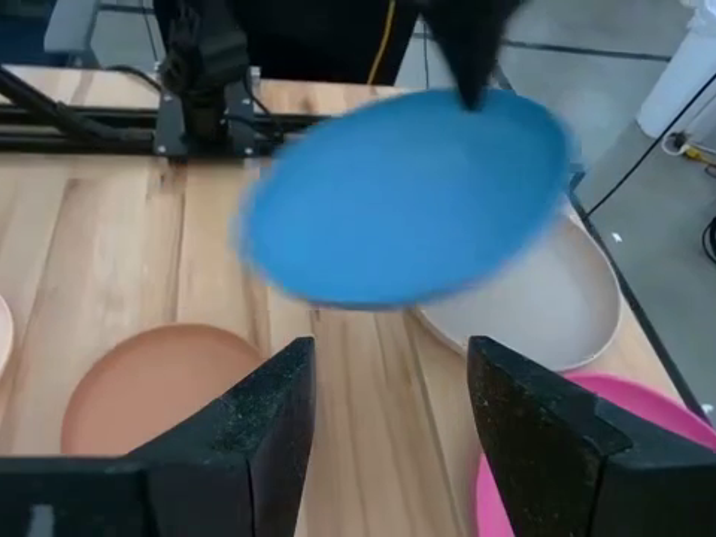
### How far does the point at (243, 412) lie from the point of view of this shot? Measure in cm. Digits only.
6.9

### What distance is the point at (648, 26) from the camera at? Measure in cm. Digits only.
345.3

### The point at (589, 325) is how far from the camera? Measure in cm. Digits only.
39.9

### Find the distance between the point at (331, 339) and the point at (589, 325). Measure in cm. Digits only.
24.8

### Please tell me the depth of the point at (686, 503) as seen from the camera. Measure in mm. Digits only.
47

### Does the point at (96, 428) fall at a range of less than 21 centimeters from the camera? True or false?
False

